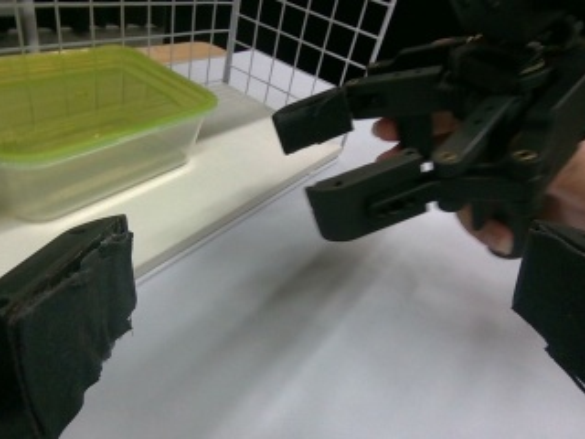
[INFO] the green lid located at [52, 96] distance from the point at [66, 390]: 11 inches
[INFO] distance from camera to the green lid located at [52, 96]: 11 inches
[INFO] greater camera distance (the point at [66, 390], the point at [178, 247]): The point at [178, 247]
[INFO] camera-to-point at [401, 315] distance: 10 inches
